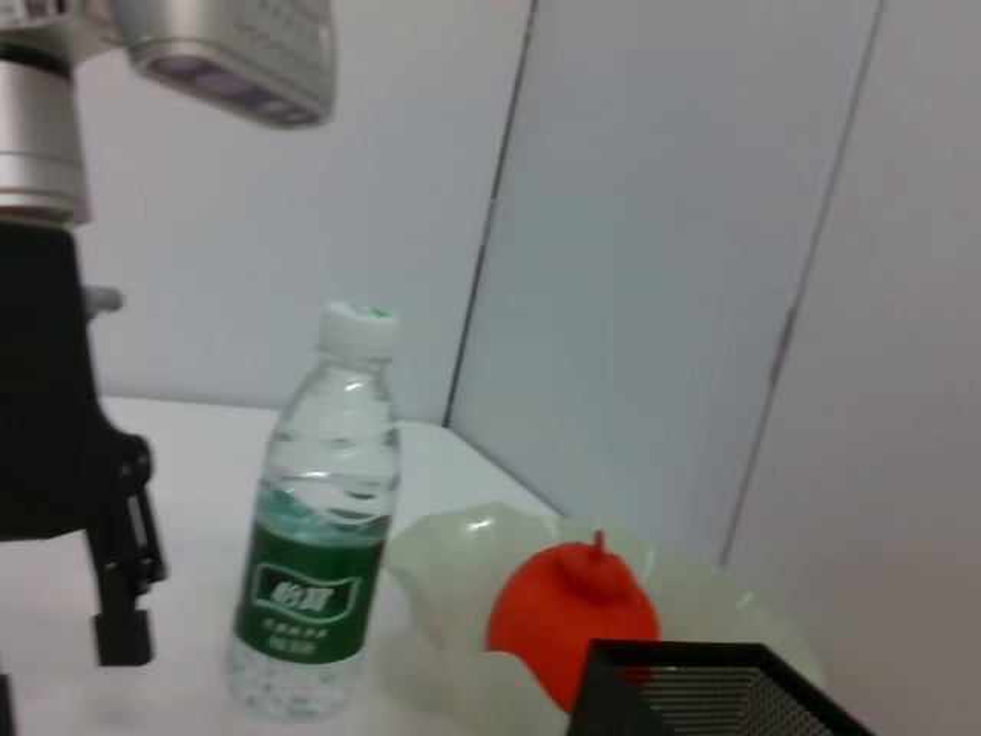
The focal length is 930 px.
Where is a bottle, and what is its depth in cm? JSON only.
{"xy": [328, 483], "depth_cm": 38.4}
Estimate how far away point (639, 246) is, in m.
0.695
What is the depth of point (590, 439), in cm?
72.6
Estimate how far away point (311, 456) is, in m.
0.384
